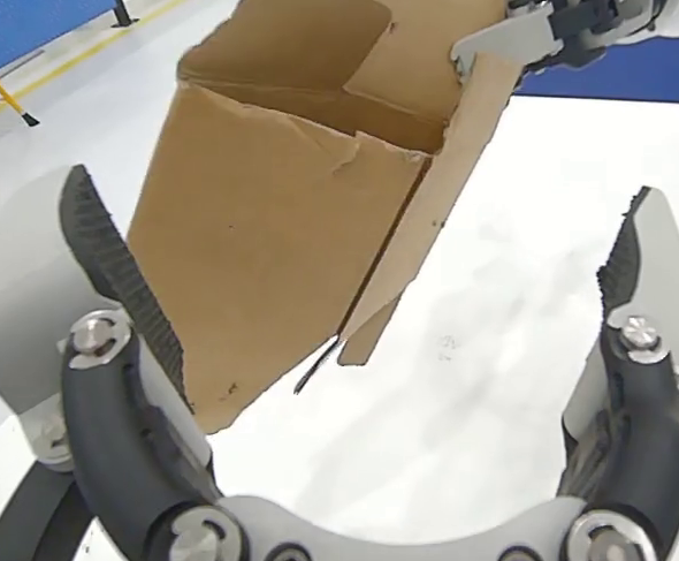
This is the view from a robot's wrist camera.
[INFO] camera-to-tabletop at column 562, row 306 distance: 43 centimetres
[INFO] 3D distance between the surface at column 504, row 502 and the tabletop at column 562, row 306: 16 centimetres
[INFO] the surface at column 81, row 38 distance from lens: 350 centimetres
